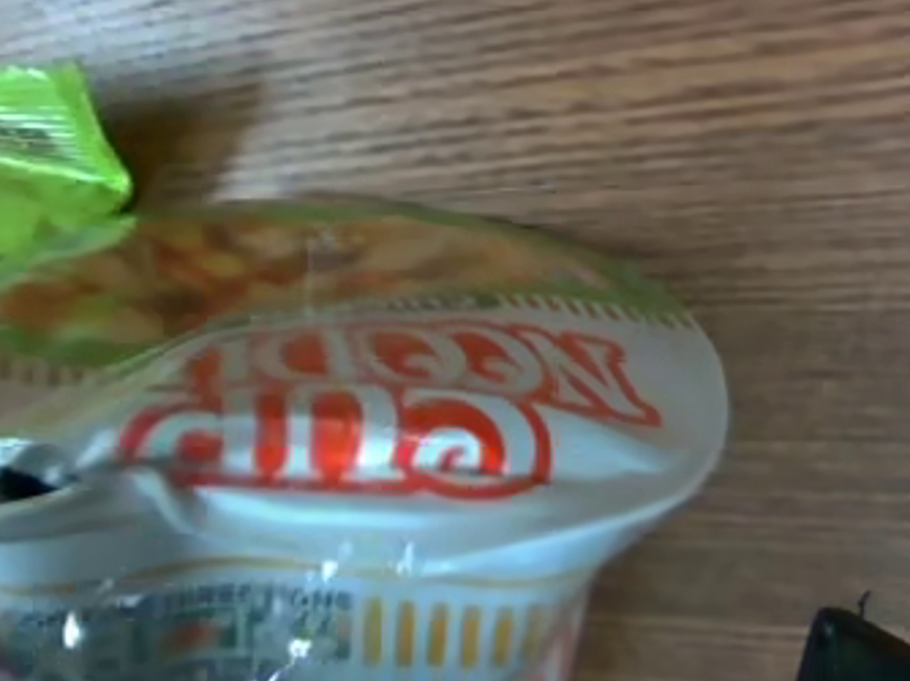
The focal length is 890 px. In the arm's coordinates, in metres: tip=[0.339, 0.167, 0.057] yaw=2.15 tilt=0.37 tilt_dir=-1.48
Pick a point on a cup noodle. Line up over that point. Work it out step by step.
Cup noodle: at (268, 616)
Going straight down, the gripper lands at: (371, 648)
Offset right in the image ≈ -0.005 m
Offset up in the image ≈ 0.013 m
Image right, in the arm's axes = (cos(yaw), sin(yaw)) = (cos(2.15), sin(2.15)) = (-0.547, 0.837)
Image up, in the arm's axes = (-sin(yaw), cos(yaw)) = (-0.837, -0.547)
Move = offset right * image right + offset up * image up = -0.005 * (-0.547, 0.837) + 0.013 * (-0.837, -0.547) = (-0.008, -0.011) m
Target = tip + move = (0.339, 0.167) + (-0.008, -0.011) = (0.331, 0.156) m
Length of the move = sqrt((-0.008)^2 + (-0.011)^2) = 0.014 m
Lined up already (within 0.02 m)? 0.014 < 0.02, so yes
